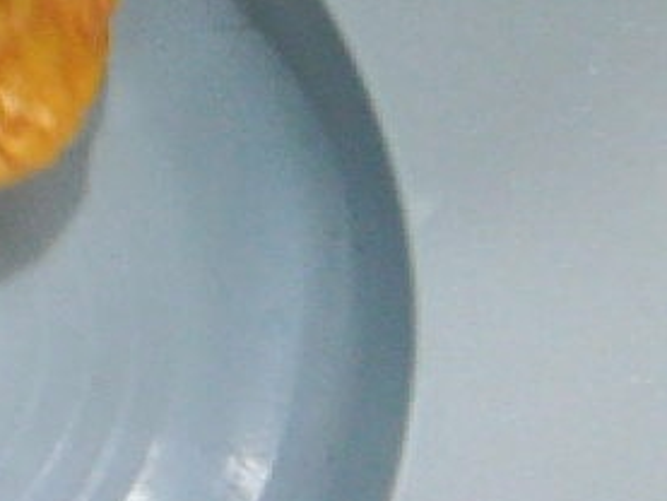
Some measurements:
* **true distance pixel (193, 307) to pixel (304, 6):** 1.9 inches
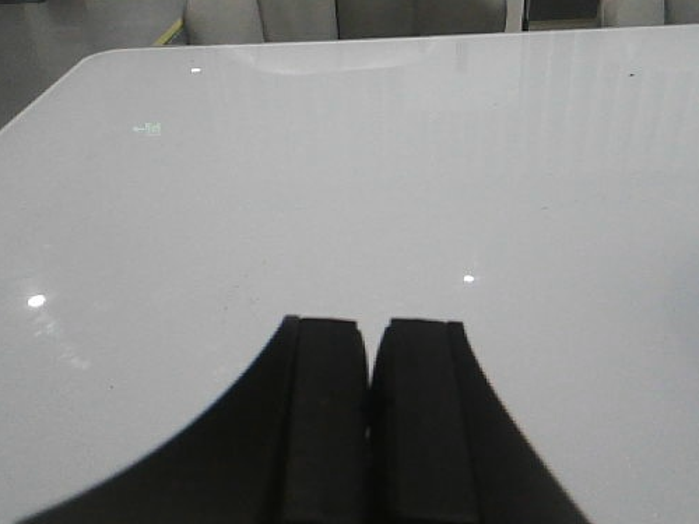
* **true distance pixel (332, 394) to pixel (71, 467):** 10.4 inches
